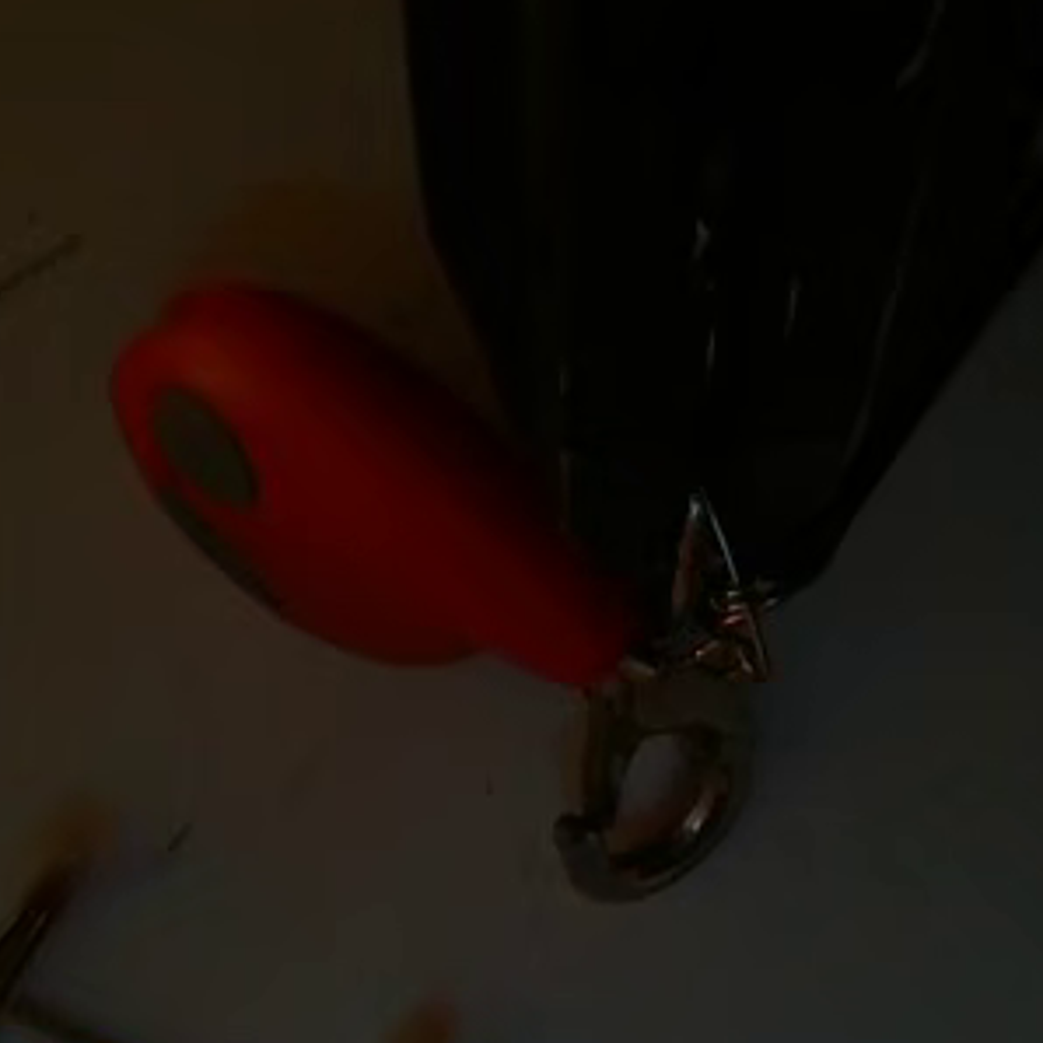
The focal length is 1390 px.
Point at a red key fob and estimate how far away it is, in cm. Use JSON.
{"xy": [323, 470], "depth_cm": 9.8}
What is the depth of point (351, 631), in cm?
11.6
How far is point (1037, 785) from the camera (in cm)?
13.6
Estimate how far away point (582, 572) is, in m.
0.09
